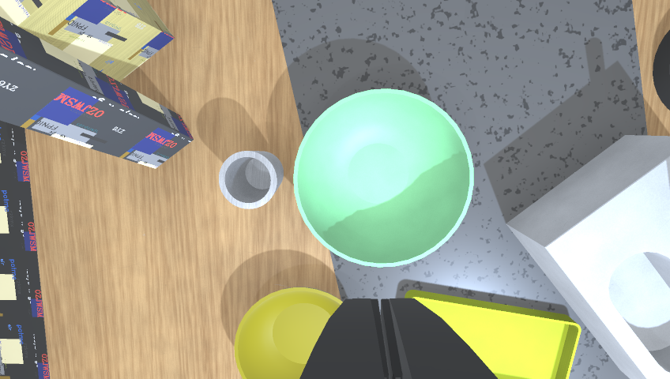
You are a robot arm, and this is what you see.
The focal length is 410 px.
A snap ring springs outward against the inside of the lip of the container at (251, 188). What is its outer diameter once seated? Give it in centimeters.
3.4
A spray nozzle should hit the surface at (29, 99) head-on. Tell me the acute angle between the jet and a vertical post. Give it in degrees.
69
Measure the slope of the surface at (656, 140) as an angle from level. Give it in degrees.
90
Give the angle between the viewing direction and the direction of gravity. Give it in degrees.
9
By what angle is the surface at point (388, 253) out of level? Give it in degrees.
73
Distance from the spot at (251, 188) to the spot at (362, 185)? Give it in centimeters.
9.4
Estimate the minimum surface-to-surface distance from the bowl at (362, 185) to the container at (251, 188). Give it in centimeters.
1.2
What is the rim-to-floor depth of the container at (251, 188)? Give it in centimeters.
5.0
